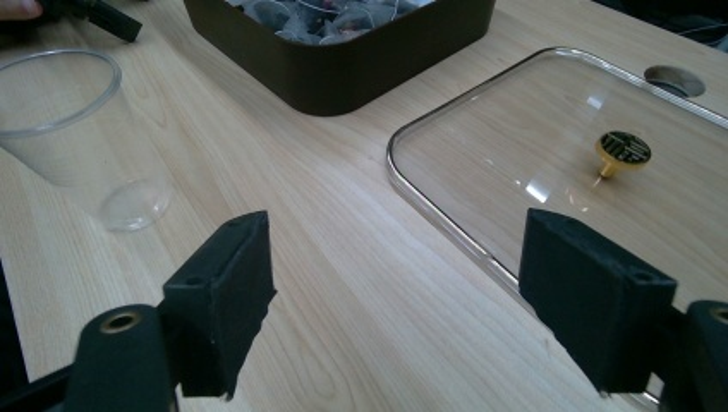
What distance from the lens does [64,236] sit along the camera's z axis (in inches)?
9.50

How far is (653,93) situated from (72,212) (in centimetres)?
47.2

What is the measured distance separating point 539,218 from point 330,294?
0.488 feet

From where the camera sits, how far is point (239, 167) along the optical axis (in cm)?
27.7

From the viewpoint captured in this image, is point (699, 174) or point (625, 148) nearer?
point (625, 148)

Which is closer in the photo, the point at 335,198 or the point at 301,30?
the point at 335,198

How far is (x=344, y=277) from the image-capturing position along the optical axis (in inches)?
8.80

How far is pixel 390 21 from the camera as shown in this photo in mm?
278

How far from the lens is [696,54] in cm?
36.8

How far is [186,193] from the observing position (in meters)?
0.26

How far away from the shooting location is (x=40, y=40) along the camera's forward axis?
385 millimetres

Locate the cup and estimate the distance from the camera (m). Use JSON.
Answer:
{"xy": [72, 129], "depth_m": 0.166}

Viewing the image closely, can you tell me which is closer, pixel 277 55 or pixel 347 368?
pixel 347 368

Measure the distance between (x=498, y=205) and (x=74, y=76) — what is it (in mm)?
268

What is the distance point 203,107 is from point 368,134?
14.5 cm

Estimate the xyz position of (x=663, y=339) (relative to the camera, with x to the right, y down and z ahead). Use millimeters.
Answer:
(53, 24, 66)

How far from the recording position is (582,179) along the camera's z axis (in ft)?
0.88

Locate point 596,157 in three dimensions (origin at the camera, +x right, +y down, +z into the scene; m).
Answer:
(0.177, -0.037, 0.282)
